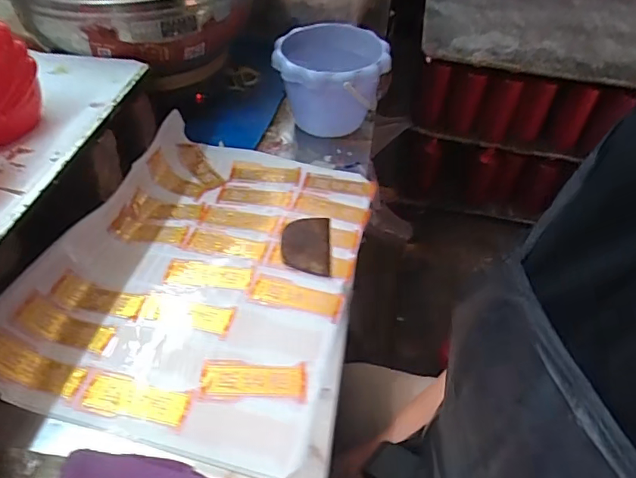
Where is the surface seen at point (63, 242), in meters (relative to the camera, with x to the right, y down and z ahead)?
(-0.264, 0.004, 0.505)

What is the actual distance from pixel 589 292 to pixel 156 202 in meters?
0.488

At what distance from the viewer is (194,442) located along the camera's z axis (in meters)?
0.400

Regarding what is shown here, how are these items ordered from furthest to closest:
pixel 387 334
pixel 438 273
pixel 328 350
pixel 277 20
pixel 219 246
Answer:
pixel 438 273, pixel 387 334, pixel 277 20, pixel 219 246, pixel 328 350

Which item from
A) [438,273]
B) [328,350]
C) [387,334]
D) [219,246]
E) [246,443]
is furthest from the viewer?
[438,273]

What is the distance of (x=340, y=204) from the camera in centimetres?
62.0

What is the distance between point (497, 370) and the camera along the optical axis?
0.285m

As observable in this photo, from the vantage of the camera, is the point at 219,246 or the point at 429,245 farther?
the point at 429,245

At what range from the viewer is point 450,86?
1.320 m

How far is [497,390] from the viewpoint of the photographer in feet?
0.915

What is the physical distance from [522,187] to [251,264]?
3.594 ft

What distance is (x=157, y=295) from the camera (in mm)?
499

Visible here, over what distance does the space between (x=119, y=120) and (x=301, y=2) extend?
1.638 feet

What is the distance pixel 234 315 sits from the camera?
0.487 m

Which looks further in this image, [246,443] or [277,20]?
[277,20]

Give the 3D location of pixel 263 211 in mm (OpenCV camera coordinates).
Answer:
(-67, -34, 605)

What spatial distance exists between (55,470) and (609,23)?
1.590 metres

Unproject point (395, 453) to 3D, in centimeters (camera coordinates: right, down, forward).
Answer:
(6.7, 18.7, 43.0)

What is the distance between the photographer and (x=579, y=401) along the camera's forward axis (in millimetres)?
236

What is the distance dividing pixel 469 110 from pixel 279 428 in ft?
3.828

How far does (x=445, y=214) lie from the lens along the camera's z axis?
144.7 centimetres

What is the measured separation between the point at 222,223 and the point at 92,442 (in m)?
0.275

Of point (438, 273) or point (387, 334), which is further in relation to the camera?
point (438, 273)
